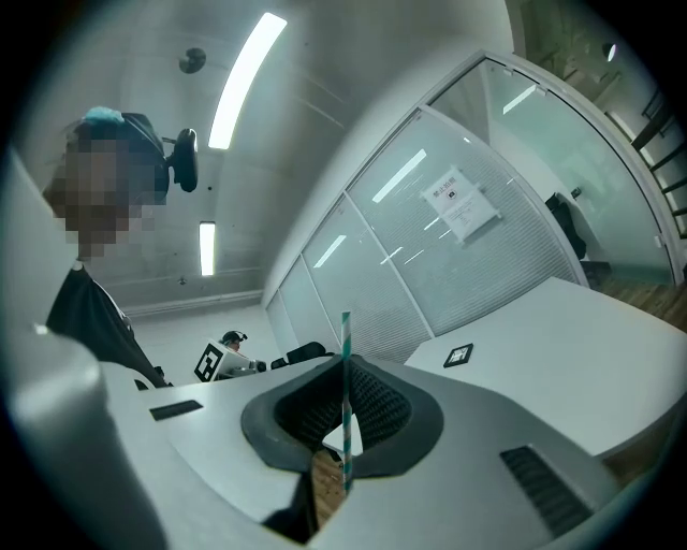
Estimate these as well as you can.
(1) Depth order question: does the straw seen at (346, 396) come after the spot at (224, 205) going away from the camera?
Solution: no
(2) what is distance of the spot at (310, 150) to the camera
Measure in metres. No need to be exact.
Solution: around 1.93 m
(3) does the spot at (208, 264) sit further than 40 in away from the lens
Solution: yes
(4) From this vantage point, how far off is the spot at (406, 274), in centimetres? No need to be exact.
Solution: around 125 cm
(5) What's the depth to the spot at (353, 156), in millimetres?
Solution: around 1467 mm
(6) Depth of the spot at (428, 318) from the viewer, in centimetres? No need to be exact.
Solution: around 114 cm
